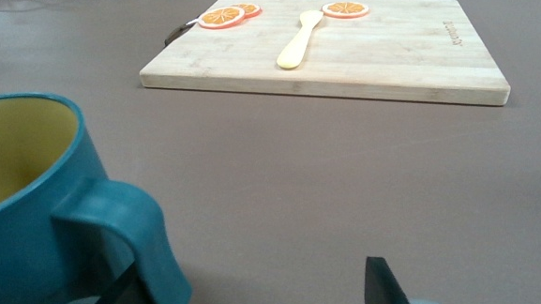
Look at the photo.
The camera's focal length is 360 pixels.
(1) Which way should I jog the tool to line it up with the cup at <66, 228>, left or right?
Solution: Compared with the jaws, the cup at <66, 228> is off to the left.
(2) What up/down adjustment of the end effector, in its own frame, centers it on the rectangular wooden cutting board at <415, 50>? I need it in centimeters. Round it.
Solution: In the gripper's own frame, the vertical correction needed to align with the rectangular wooden cutting board at <415, 50> is 13cm up.
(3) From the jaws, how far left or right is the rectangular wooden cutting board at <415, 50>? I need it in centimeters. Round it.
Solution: Seen from the wrist camera, the rectangular wooden cutting board at <415, 50> is offset from the fingertips by 14cm right.
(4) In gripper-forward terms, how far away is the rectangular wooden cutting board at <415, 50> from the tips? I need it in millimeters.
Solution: In the pointing direction, the distance still to close between the jaws and the rectangular wooden cutting board at <415, 50> is 203mm.
